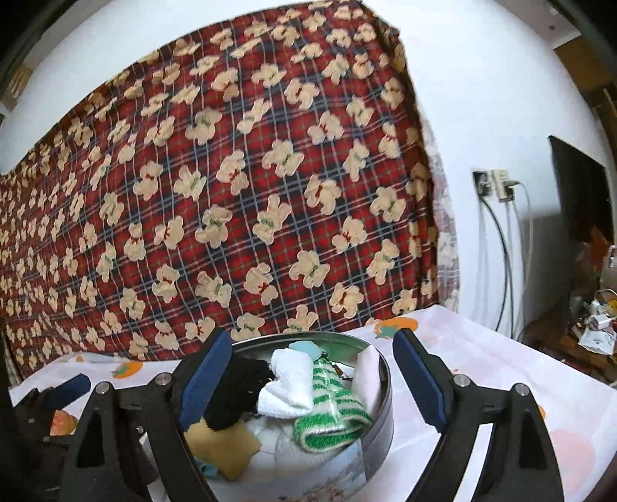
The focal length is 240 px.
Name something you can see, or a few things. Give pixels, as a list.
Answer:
- round tin (380, 401)

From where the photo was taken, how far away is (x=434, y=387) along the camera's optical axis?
0.219 ft

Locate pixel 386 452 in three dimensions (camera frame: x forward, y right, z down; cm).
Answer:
(15.4, 6.6, 16.5)

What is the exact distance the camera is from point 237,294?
0.431 metres

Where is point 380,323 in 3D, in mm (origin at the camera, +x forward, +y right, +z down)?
(468, 144, 119)

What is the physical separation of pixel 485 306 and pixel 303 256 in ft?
1.683

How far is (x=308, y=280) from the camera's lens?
44.9 cm

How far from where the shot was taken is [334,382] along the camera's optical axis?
0.792 feet

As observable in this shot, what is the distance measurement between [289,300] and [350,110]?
411 millimetres

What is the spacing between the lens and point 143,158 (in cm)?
35.3

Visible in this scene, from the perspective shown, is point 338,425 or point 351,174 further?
point 351,174

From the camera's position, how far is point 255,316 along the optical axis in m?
0.445

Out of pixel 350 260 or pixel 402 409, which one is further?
pixel 350 260

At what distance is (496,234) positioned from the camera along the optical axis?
493 mm

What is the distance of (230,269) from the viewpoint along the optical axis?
42.0 centimetres

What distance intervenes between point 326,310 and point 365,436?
1.123ft

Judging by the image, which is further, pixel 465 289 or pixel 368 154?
pixel 465 289

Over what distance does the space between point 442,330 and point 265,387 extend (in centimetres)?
33.5
